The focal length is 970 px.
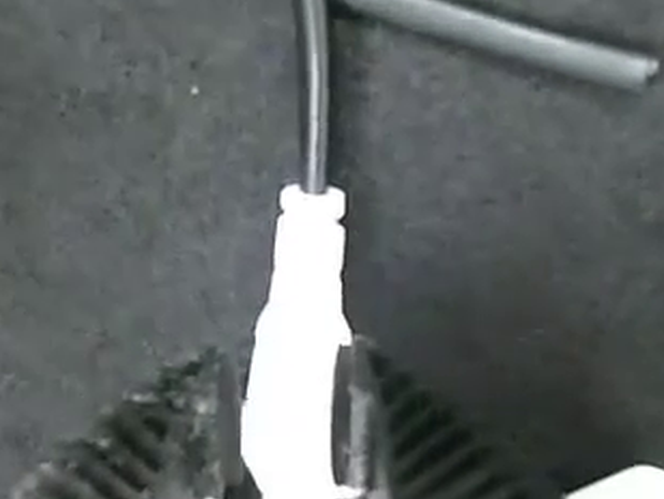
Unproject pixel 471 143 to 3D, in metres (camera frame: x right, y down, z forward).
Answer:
(0.018, -0.014, 0.127)

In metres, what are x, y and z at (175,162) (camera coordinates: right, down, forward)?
(-0.021, -0.012, 0.129)

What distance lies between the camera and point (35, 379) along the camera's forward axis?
142 millimetres

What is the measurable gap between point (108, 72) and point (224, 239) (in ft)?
0.088

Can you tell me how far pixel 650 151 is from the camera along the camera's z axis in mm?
127

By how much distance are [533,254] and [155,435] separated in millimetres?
56

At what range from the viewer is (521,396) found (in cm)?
14.2

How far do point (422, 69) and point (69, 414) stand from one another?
0.236 feet

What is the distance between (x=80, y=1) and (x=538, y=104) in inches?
2.32

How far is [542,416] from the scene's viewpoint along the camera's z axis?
14.3 cm

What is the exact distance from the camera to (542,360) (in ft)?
0.458

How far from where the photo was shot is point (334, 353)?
0.127 m

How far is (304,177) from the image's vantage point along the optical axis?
12.5 centimetres

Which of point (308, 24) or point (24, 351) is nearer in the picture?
point (308, 24)

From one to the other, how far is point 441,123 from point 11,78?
0.055 meters

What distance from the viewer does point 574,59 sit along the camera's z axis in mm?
120

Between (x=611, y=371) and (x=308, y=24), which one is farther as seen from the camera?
(x=611, y=371)

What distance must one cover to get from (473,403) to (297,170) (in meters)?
0.044

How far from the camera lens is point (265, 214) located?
13.1 centimetres

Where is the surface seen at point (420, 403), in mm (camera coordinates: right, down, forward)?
(11, 18, 117)
